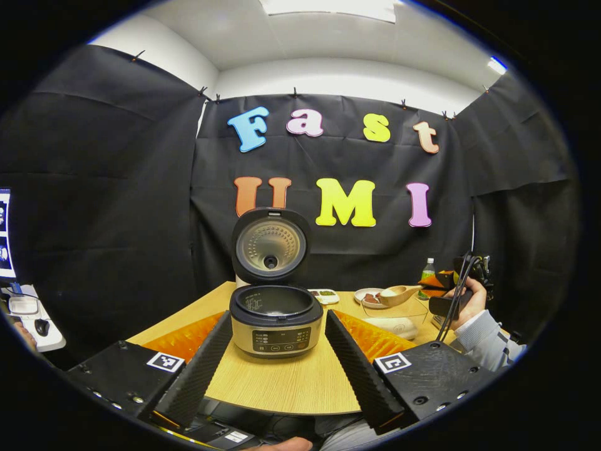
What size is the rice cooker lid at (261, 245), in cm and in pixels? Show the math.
True span ≈ 21.5 cm
Endpoints: (233, 245), (308, 245)
Span in the image = 308 − 233 = 75 px
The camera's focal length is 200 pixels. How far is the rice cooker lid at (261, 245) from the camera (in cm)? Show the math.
Depth = focal length × true span ÷ span in the image = 200 × 21.5 ÷ 75 = 57.3 cm
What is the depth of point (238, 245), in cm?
53.4
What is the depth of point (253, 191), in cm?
105.5
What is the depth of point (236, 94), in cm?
110.7
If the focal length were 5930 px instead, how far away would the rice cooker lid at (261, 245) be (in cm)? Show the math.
Depth = focal length × true span ÷ span in the image = 5930 × 21.5 ÷ 75 = 1699.9 cm
